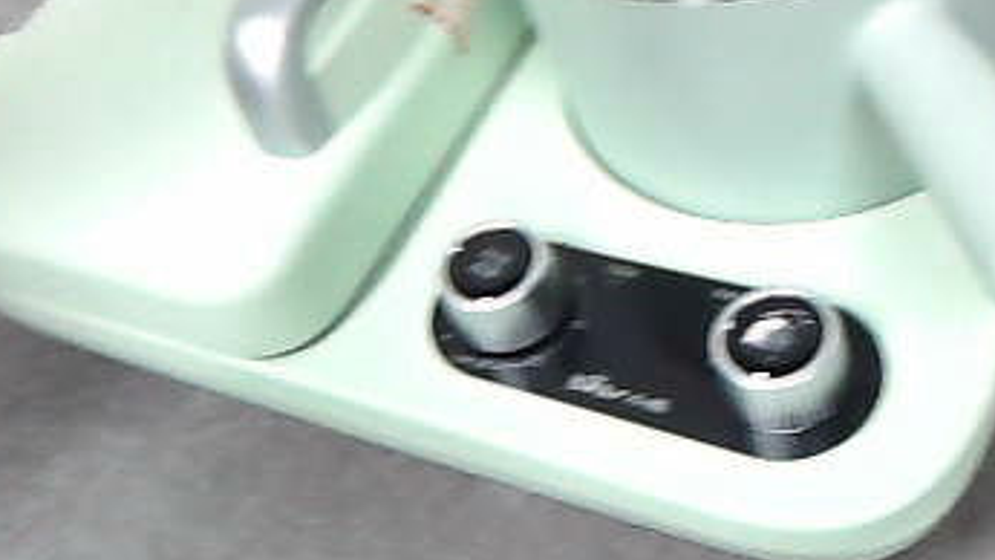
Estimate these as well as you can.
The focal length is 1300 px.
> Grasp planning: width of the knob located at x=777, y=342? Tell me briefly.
It measures about 0.034 metres.
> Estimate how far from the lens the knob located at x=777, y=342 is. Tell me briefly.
The camera is 0.325 metres from the knob located at x=777, y=342.
